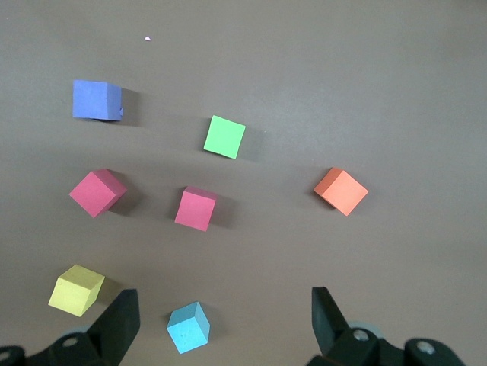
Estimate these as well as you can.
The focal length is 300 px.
<question>In standard image pixel coordinates, would the check x(the deep pink block located at (x=99, y=191)) > x(the green block located at (x=225, y=133)) pass?</question>
<answer>no</answer>
<question>Facing the same way as the lens, would the deep pink block located at (x=99, y=191) be off to your left or right?</question>
<answer>left</answer>
